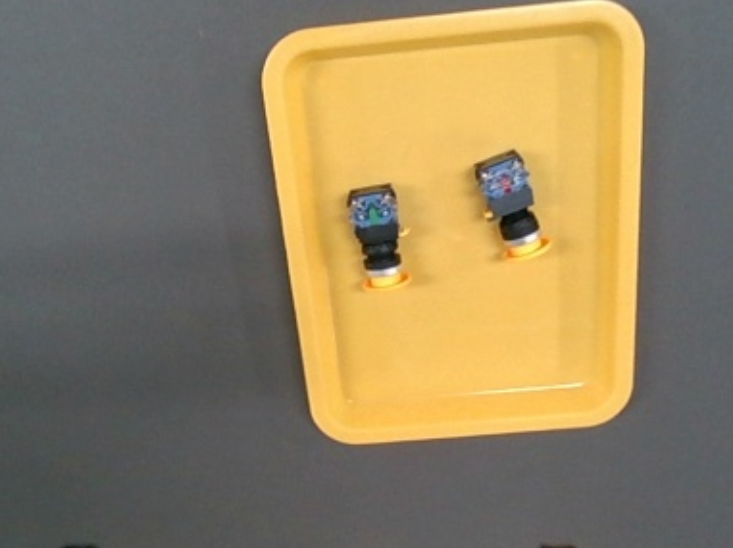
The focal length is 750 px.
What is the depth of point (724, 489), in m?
0.671
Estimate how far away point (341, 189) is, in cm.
57.7
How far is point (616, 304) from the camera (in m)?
0.582
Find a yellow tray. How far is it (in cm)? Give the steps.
Location: (493, 345)
Edge pixels: (448, 15), (488, 433)
Apparent span = sqrt((488 - 448)^2 + (433 - 15)^2) = 420 px
Physical span ≈ 33.0 cm
Distance from the camera = focal length * physical span / apparent span = 750 * 33.0 / 420 = 58.9 cm
